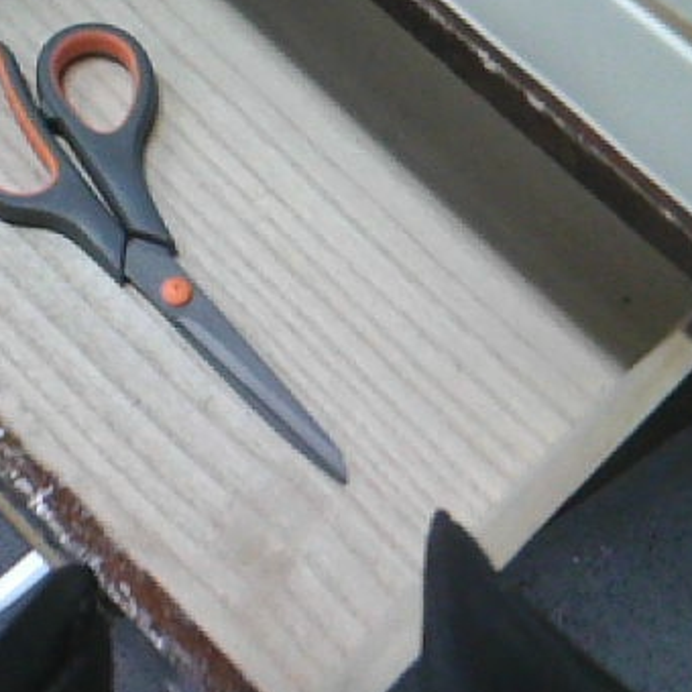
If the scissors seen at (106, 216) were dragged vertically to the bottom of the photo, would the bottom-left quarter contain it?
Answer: yes
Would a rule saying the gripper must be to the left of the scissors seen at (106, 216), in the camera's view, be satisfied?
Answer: no
